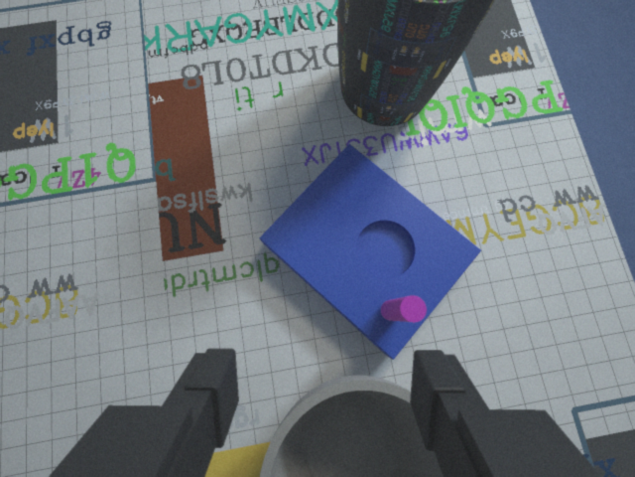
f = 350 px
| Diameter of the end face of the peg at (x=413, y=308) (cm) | 1.2 |
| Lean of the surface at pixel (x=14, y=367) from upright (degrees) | 90 |
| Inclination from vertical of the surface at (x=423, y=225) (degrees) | 90 |
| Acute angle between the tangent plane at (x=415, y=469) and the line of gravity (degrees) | 19 |
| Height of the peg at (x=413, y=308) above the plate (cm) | 5.2 |
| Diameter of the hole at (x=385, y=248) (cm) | 3.8 |
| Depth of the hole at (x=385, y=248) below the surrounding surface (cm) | 0.6 |
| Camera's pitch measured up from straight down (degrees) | 12 |
